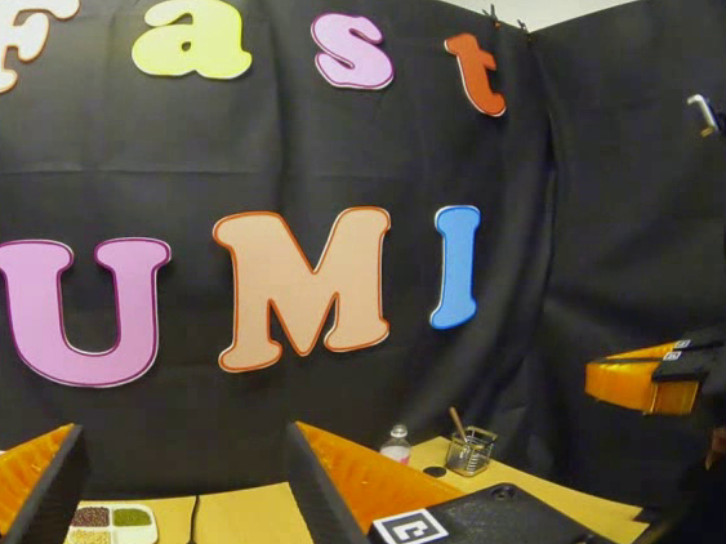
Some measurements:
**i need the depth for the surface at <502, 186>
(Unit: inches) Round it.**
38

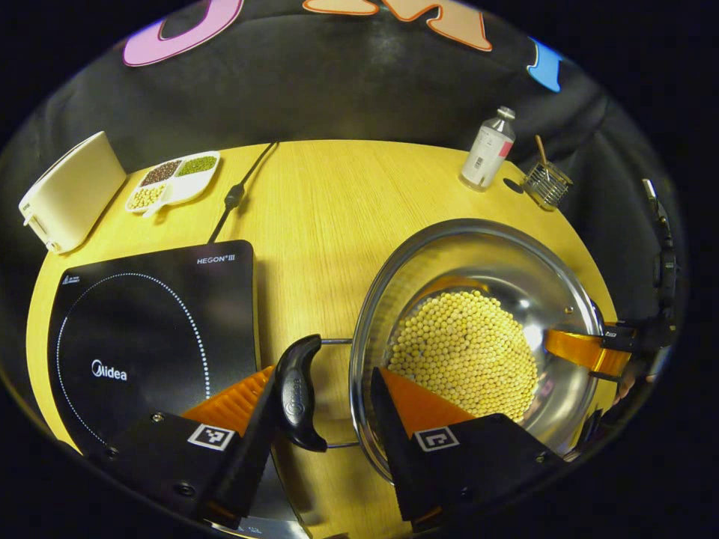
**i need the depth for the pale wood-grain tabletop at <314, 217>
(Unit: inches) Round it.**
10

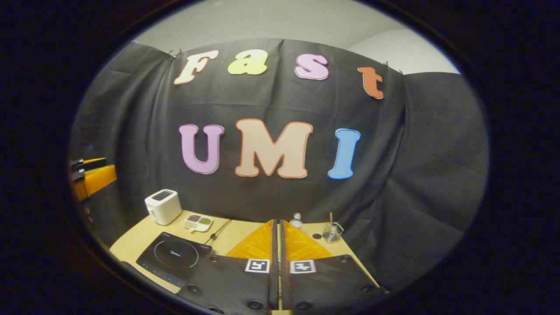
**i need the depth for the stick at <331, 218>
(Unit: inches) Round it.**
26

